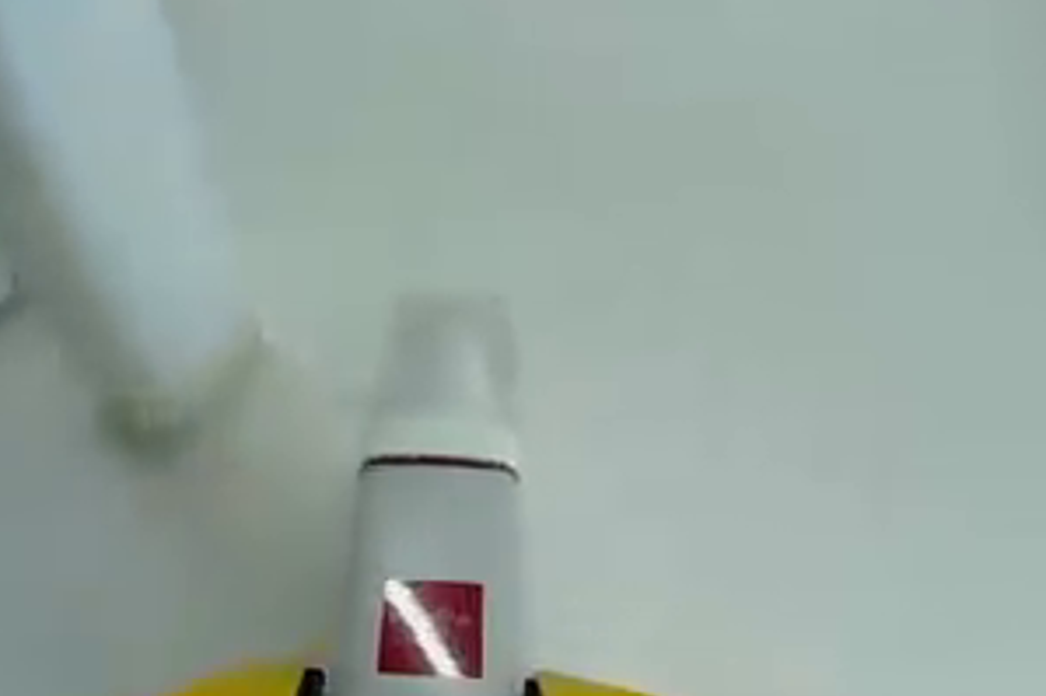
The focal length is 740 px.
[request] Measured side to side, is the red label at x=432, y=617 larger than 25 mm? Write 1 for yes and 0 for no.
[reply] 0
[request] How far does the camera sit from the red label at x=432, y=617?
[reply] 10.5 cm
